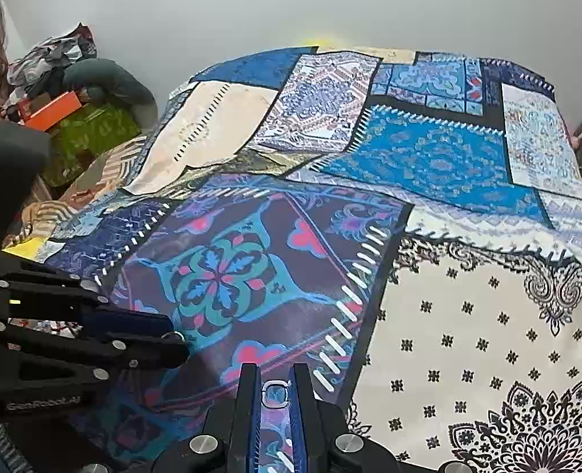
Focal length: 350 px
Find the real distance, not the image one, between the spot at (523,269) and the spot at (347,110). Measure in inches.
The spot at (523,269) and the spot at (347,110) are 16.8 inches apart.

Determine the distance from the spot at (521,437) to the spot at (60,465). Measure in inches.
Going straight from the spot at (521,437) to the spot at (60,465) covers 9.9 inches.

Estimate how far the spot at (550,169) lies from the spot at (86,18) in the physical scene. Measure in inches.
The real-world distance between the spot at (86,18) and the spot at (550,169) is approximately 78.8 inches.

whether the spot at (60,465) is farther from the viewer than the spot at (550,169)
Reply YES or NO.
NO

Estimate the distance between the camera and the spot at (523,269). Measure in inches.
The camera is separated from the spot at (523,269) by 7.2 inches.

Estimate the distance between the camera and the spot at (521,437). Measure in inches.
In camera coordinates, the spot at (521,437) has a depth of 4.7 inches.

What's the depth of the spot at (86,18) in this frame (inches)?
Judging by eye, the spot at (86,18) is 53.3 inches from the camera.

